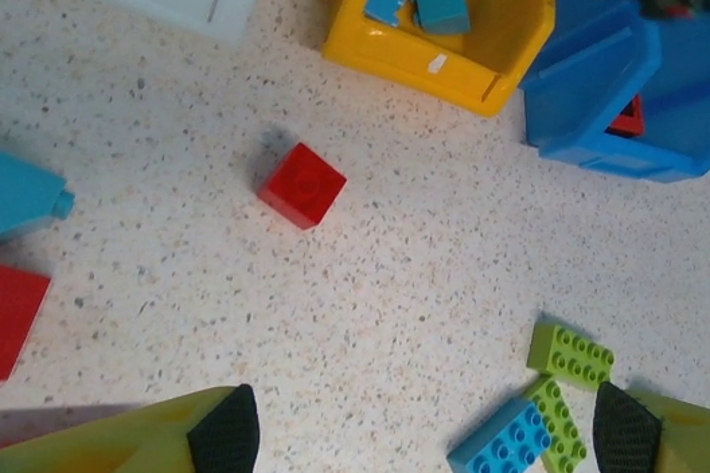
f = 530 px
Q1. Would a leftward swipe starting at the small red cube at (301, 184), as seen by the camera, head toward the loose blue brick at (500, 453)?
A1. no

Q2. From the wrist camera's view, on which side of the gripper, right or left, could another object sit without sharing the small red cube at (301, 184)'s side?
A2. right

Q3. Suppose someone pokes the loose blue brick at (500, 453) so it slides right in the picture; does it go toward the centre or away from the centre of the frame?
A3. away from the centre

